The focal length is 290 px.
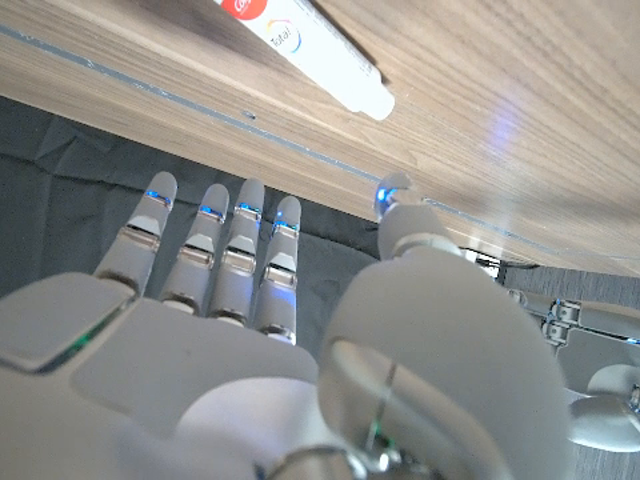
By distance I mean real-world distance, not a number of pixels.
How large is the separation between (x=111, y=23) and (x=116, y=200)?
453mm

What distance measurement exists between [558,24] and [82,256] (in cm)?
70.3

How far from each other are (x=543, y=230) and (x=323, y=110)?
0.394 metres

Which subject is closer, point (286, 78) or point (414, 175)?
point (286, 78)

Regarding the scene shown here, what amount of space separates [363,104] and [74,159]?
1.910 feet

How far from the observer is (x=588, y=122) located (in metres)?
0.201

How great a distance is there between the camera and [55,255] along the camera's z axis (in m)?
0.510

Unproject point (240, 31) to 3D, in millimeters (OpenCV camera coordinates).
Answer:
(-48, -114, 172)

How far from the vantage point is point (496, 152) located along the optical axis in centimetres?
26.1

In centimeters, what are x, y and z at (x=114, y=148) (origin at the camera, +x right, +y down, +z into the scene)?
(-39.8, -16.3, 52.6)

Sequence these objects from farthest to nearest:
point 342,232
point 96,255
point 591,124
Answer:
point 342,232, point 96,255, point 591,124

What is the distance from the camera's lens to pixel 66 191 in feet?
1.649

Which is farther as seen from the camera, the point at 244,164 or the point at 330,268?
the point at 330,268

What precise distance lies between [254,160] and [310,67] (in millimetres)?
285

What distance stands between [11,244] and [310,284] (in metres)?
0.627

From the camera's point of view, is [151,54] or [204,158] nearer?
[151,54]

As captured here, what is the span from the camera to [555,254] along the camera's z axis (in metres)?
0.629

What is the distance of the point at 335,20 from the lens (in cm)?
15.3

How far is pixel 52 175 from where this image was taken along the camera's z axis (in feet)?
1.604

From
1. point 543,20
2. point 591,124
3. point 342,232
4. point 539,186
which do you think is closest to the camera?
point 543,20

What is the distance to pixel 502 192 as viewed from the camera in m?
0.348

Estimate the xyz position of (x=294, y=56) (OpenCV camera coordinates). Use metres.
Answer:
(-0.015, -0.089, 0.157)

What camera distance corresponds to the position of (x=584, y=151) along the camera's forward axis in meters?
0.234
